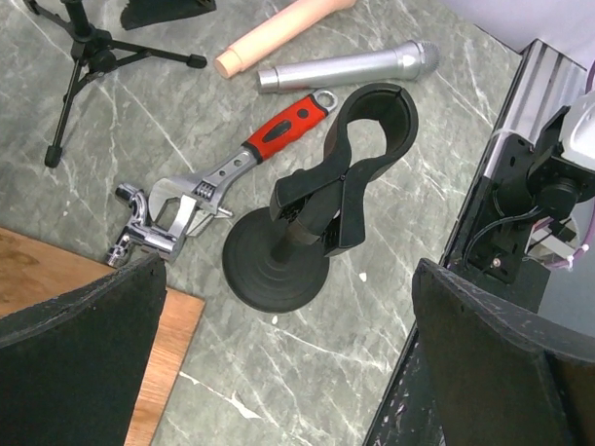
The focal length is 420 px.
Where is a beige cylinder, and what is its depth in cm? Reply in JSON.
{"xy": [302, 10], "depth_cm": 50.8}
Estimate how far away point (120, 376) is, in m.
0.112
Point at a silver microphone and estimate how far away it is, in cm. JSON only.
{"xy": [405, 61], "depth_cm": 51.5}
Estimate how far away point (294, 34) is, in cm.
51.3
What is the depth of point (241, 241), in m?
0.422
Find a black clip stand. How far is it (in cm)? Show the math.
Pixel: (314, 236)
Edges: (296, 171), (364, 232)
Apparent size = √((364 − 296)² + (232 − 171)²) = 91 px
Actual size ≈ 4.6 cm
Depth = focal length × actual size ÷ apparent size = 420 × 4.6 ÷ 91 = 21.2 cm
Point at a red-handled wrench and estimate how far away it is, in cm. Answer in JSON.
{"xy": [204, 185], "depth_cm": 43.0}
